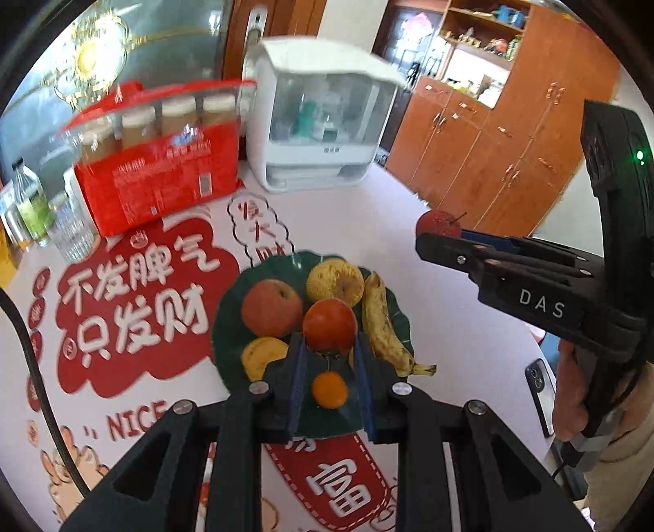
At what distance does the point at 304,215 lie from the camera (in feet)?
1.437

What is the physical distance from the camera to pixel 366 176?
58.3cm

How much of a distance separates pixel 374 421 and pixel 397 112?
292.0cm

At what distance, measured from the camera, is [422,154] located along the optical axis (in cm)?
174.5

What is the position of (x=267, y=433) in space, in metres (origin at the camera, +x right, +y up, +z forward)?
(-0.017, -0.046, 0.062)

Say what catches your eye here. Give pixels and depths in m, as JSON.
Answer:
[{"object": "brown-spotted banana", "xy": [382, 323], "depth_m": 0.289}, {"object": "dark green leaf-shaped plate", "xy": [229, 295], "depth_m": 0.282}, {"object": "yellow wrinkled apple", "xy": [335, 282], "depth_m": 0.286}, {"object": "pale red apple", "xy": [270, 307], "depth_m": 0.249}, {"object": "small orange mandarin", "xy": [329, 389], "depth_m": 0.230}, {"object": "smooth orange-red round tomato", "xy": [329, 325], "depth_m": 0.117}]

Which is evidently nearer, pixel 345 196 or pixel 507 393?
pixel 507 393

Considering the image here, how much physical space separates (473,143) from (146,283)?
1.892 meters

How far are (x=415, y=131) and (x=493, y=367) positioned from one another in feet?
6.488

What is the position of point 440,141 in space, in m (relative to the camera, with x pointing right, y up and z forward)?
(0.869, 1.031, 1.563)

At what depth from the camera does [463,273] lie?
446 mm

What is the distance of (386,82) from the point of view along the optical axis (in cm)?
34.7

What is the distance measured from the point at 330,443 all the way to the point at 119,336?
0.286 meters

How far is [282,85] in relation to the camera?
0.293 metres

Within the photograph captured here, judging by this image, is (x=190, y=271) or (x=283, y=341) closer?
(x=283, y=341)

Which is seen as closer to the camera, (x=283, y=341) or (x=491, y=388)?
(x=283, y=341)

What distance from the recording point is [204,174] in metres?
0.355

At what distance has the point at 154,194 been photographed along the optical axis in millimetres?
315
